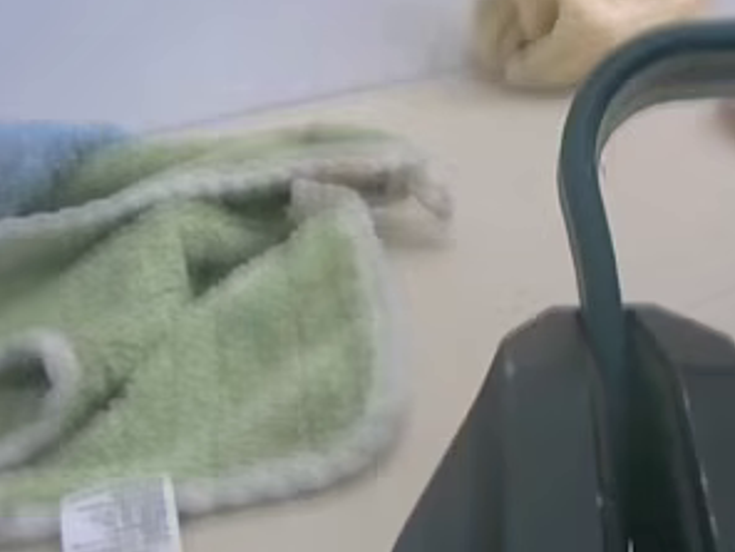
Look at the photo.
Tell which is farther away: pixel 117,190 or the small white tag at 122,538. Pixel 117,190
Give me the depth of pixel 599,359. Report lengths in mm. 84 millimeters
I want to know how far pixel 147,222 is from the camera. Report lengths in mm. 319 millimeters
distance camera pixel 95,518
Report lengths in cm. 23.0 centimeters
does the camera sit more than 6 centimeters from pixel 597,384 Yes
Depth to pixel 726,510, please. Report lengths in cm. 6.2 centimeters
